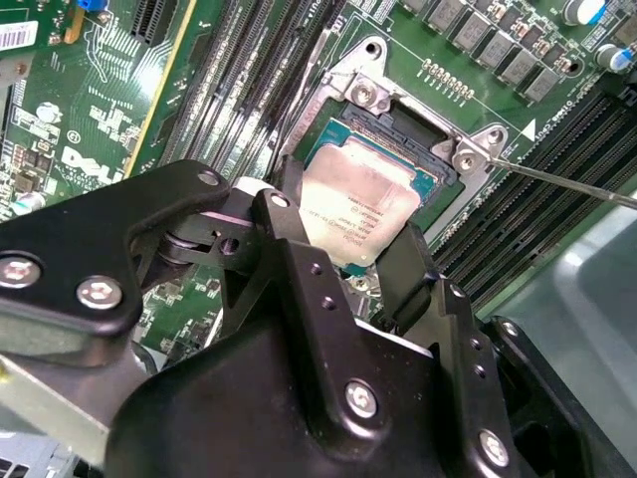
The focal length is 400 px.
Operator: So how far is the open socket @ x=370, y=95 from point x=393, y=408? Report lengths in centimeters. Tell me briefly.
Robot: Just about 10.2 cm.
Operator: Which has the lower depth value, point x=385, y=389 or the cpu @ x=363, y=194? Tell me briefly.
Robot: Point x=385, y=389 is nearer.
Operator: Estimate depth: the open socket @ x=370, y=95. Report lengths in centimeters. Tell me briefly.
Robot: 13.6 cm.
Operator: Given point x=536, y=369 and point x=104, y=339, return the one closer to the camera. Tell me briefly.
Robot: The closer one is point x=104, y=339.
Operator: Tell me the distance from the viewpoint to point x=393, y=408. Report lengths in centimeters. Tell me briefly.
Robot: Point x=393, y=408 sits about 7.2 cm away.
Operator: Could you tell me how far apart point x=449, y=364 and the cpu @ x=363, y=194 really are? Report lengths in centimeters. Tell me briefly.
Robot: Somewhere around 7.4 cm.
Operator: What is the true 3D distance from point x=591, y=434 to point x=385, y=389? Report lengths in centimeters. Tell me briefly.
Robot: Just about 5.6 cm.
